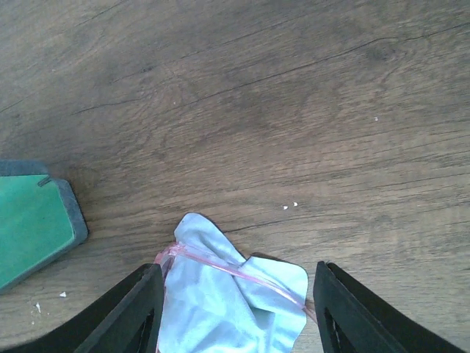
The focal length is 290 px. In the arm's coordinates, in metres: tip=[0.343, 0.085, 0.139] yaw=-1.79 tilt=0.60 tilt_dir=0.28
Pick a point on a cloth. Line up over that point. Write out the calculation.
Cloth: at (217, 312)
Where the gripper would land: (289, 235)
Gap right in the image ≈ -0.058 m
Gap up in the image ≈ -0.064 m
Image right, in the arm's axes = (cos(yaw), sin(yaw)) = (cos(-1.79), sin(-1.79)) = (-0.217, -0.976)
Image up, in the arm's axes = (-sin(yaw), cos(yaw)) = (0.976, -0.217)
Move = gap right · image right + gap up · image up = -0.058 · (-0.217, -0.976) + (-0.064) · (0.976, -0.217) = (-0.050, 0.070) m
Target = tip + move = (0.343, 0.085) + (-0.050, 0.070) = (0.293, 0.155) m
Distance to move = √((-0.050)² + 0.070²) = 0.086 m
Lined up before moving (within 0.02 m)? 0.086 ≥ 0.02, so no
